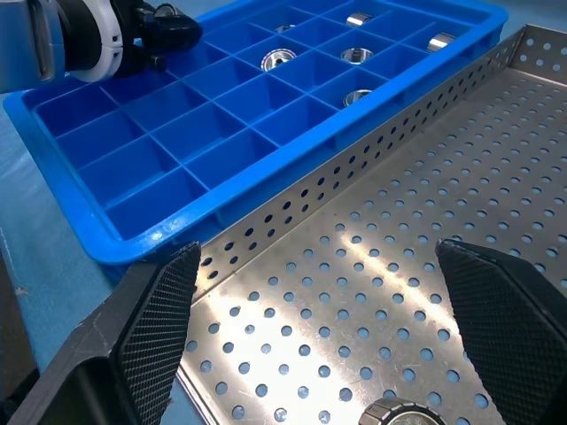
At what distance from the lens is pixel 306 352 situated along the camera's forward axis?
0.20 meters

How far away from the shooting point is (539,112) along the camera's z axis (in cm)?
31.1

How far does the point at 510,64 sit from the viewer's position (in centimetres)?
35.2

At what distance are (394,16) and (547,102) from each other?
0.17m

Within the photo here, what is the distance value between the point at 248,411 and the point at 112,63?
0.25m

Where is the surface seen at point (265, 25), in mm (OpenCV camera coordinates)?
(-14, -216, 403)

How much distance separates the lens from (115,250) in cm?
17.9

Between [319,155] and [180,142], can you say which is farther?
[180,142]

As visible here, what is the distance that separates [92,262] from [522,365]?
251mm

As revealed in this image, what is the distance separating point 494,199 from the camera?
255 mm

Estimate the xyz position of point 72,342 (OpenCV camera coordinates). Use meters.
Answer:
(-0.036, 0.023, 0.061)

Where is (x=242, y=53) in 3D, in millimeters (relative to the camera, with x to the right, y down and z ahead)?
(-35, -158, 347)

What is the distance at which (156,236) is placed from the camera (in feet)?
0.59

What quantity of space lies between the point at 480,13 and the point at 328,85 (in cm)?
16.4

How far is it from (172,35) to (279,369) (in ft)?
0.85

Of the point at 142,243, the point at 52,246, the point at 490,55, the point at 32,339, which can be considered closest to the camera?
the point at 142,243

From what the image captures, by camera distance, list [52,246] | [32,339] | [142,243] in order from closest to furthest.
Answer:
1. [142,243]
2. [32,339]
3. [52,246]

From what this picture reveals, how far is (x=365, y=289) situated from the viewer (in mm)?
217

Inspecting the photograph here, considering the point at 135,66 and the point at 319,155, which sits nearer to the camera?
the point at 319,155

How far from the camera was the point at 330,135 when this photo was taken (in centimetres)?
22.8

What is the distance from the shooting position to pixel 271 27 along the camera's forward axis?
409 millimetres
